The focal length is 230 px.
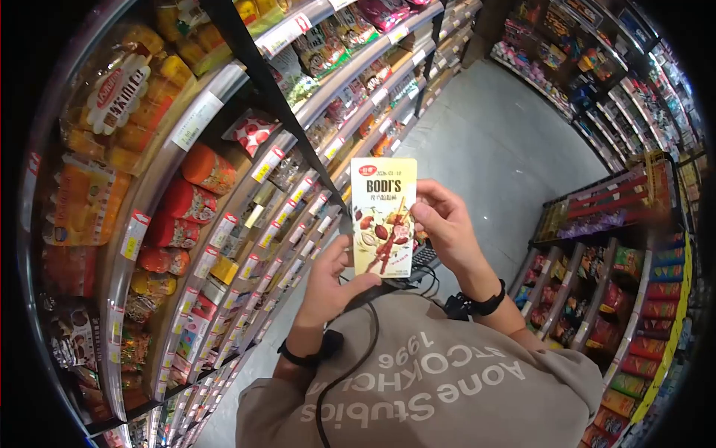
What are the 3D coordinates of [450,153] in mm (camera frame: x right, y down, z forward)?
(652, -590, 1654)

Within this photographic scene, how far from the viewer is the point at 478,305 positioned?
32.7 cm

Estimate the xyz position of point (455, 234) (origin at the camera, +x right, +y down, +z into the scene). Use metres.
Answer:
(0.105, 0.007, 0.260)

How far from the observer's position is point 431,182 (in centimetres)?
27.7

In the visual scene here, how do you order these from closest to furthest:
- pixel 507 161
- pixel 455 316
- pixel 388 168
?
pixel 388 168 < pixel 455 316 < pixel 507 161

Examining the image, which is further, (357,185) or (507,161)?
(507,161)

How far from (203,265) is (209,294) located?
275 millimetres

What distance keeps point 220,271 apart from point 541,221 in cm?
206.5

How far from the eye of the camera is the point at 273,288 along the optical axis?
117.9cm

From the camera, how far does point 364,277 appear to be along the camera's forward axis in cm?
27.7

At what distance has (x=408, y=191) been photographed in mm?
248

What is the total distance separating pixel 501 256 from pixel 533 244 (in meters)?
0.291

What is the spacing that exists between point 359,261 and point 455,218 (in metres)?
0.132

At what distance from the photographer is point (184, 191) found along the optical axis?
14.35 inches

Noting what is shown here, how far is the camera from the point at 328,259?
0.951 ft

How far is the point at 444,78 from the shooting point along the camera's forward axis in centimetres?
161.8

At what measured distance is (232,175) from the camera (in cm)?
47.0

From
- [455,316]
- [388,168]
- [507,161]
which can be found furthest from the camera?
[507,161]

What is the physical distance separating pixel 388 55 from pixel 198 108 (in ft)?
2.776

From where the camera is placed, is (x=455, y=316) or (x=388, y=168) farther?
(x=455, y=316)

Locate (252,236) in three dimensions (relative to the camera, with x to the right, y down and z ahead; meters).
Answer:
(-0.395, 0.028, 0.720)

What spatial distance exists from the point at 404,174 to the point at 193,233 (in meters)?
0.527
